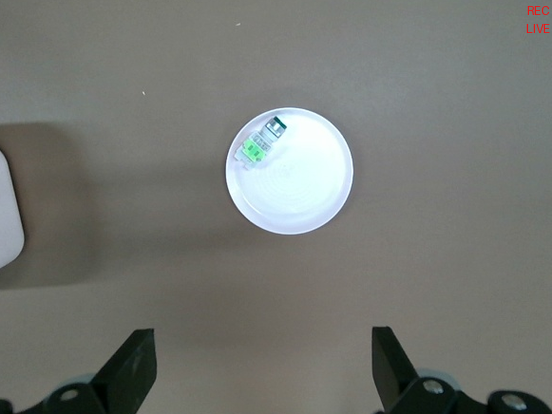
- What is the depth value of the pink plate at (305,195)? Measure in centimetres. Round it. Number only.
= 55
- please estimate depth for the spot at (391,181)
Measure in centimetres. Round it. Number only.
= 55
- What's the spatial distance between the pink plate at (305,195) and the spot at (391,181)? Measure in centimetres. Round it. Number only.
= 13
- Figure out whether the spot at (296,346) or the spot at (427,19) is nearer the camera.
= spot at (427,19)
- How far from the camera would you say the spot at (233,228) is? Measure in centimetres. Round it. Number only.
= 57
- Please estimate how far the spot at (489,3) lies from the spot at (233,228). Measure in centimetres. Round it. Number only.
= 49
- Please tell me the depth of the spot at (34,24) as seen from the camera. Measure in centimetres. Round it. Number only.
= 52
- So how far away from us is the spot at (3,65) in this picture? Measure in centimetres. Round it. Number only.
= 53
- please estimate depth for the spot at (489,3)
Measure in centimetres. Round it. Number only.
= 49
